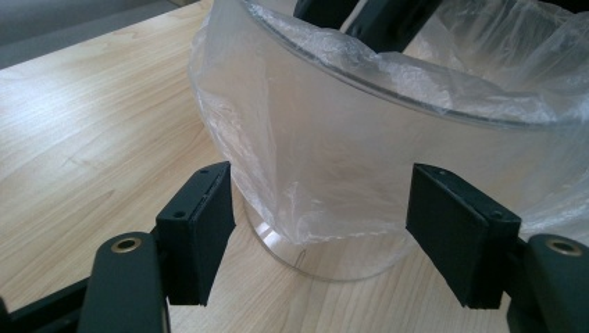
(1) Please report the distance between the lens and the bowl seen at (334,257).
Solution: roughly 219 mm
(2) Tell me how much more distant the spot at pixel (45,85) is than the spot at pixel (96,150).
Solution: roughly 37 mm
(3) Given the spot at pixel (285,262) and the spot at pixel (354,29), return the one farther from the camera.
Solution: the spot at pixel (285,262)
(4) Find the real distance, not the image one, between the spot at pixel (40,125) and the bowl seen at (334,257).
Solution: roughly 262 mm
